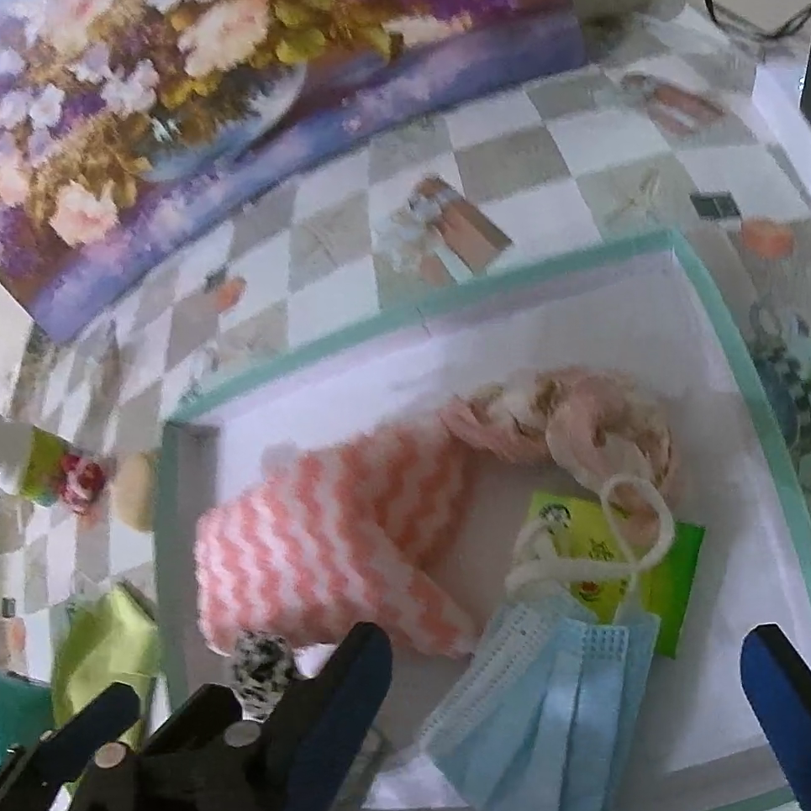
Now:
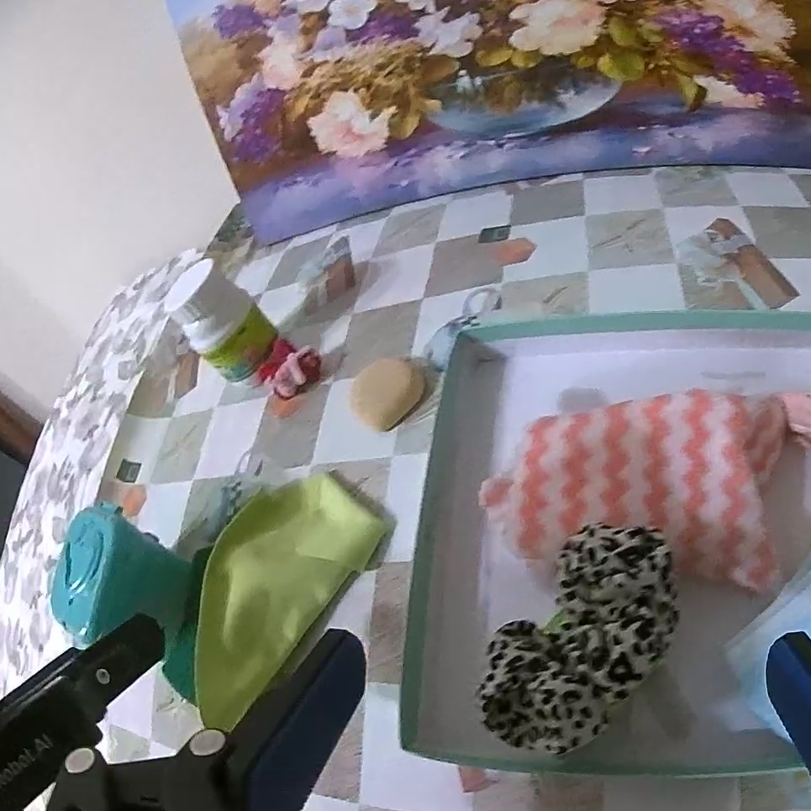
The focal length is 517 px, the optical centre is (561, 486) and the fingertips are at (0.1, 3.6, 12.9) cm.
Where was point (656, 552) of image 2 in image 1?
[277, 668]
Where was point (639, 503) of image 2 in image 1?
[292, 594]
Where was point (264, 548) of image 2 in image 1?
[88, 670]
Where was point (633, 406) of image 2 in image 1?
[257, 490]
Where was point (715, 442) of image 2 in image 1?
[329, 517]
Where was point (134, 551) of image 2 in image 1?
[8, 699]
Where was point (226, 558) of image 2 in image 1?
[66, 686]
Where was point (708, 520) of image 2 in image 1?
[356, 601]
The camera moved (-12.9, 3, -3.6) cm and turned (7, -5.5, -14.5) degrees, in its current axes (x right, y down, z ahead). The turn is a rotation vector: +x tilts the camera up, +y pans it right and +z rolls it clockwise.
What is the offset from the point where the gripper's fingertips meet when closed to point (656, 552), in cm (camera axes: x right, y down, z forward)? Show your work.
In image 1: (277, 668)
Lens distortion: too large to triangulate
Depth by eye ≈ 18.4 cm
Right of the camera = (x − centre x) × depth / focal length = (656 − 561) × 18.4 / 517 = 3.4 cm
Down from the camera = (y − centre y) × depth / focal length = (552 − 486) × 18.4 / 517 = 2.3 cm
Offset = (right, down, depth) − fingertips = (3.4, 2.3, 18.4) − (0.1, 3.6, 12.9) = (3.3, -1.3, 5.5) cm
Would closing now pinch that exact spot? no
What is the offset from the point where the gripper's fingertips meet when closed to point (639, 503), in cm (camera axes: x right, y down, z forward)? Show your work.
In image 1: (292, 594)
Lens distortion: too large to triangulate
Depth by eye ≈ 21.7 cm
Right of the camera = (x − centre x) × depth / focal length = (639 − 561) × 21.7 / 517 = 3.3 cm
Down from the camera = (y − centre y) × depth / focal length = (503 − 486) × 21.7 / 517 = 0.7 cm
Offset = (right, down, depth) − fingertips = (3.3, 0.7, 21.7) − (0.1, 3.6, 12.9) = (3.2, -2.9, 8.8) cm
Would closing now pinch that exact spot? no
